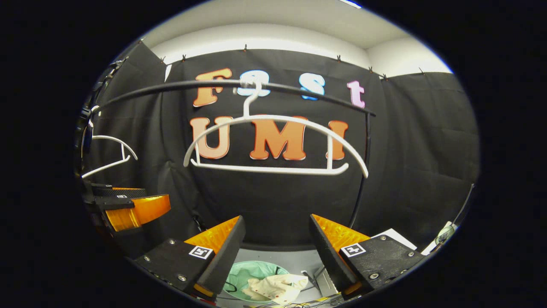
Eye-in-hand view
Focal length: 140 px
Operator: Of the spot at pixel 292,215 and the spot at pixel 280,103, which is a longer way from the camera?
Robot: the spot at pixel 292,215
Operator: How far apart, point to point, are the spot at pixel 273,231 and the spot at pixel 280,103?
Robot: about 1154 millimetres
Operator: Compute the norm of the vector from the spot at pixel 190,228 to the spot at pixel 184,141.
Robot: about 980 millimetres
